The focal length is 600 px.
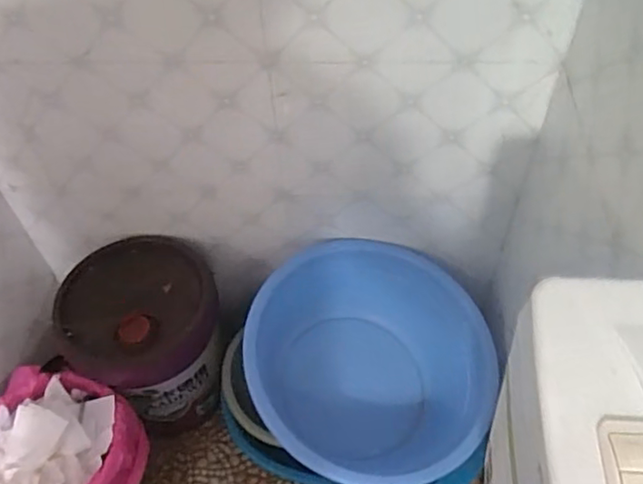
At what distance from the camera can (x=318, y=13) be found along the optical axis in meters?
0.86

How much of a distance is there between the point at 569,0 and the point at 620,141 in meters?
0.25

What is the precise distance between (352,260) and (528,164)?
0.39m

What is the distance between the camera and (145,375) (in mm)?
1125

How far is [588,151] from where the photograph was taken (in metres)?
0.76

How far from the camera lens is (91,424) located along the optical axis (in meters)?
1.09

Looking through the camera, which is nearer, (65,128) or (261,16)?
(261,16)

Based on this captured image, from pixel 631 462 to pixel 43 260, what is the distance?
4.164 feet

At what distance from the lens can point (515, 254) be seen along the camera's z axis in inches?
45.82

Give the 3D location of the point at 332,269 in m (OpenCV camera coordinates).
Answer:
(0.023, 0.056, 1.220)

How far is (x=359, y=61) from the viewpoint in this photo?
0.92 meters

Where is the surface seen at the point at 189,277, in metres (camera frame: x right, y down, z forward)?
(-0.270, 0.071, 1.226)

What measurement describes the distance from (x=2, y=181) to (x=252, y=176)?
0.49 metres

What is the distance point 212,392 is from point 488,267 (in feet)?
2.15

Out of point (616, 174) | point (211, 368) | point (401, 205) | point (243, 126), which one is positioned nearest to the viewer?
point (616, 174)

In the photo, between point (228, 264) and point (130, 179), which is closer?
point (130, 179)

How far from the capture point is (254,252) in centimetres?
128.5

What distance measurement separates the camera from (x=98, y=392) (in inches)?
44.91

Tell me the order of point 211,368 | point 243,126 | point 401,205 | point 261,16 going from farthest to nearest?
point 211,368 → point 401,205 → point 243,126 → point 261,16

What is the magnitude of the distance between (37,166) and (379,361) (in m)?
0.78

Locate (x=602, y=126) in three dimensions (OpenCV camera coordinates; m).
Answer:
(0.341, -0.140, 0.728)

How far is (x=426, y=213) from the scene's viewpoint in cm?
117.1

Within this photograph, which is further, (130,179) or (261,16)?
(130,179)
